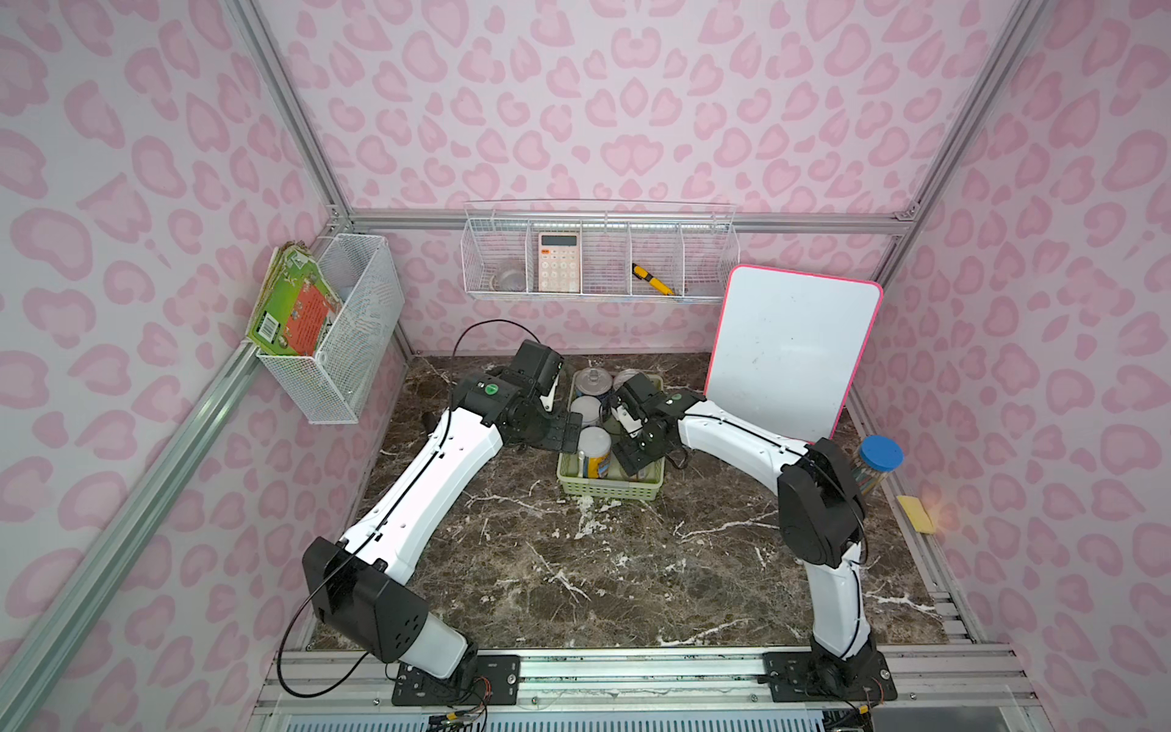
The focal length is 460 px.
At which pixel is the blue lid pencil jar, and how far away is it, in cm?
(880, 455), 79.6 cm
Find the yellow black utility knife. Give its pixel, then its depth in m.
(640, 273), 1.007 m
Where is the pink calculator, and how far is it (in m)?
(559, 251), 0.963 m
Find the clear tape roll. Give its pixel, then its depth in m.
(512, 281), 0.988 m
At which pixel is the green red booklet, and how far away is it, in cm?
(296, 304), 74.4 cm
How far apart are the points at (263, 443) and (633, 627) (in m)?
0.704
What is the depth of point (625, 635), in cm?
79.5
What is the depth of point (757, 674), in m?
0.761
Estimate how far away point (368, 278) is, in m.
0.822
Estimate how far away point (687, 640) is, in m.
0.790
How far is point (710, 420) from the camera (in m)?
0.642
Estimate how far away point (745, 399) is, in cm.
97.5
